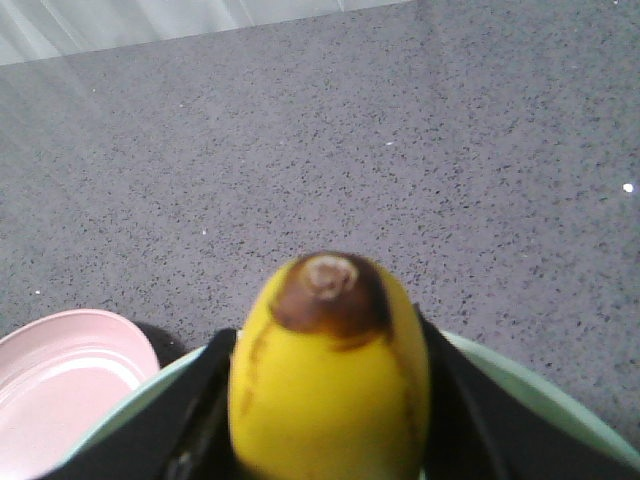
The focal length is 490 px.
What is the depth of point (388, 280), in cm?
8.9
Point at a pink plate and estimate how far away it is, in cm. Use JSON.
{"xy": [74, 362], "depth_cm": 31.2}
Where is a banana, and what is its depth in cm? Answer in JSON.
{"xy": [330, 374], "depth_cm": 7.1}
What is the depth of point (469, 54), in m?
0.393
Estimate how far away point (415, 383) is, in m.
0.082
